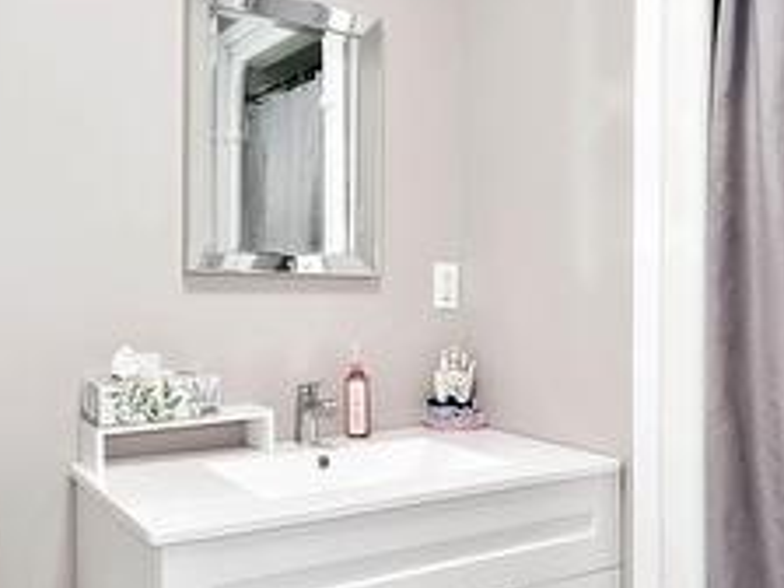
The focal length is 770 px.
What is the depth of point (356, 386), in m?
1.877
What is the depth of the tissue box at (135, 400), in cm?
153.3
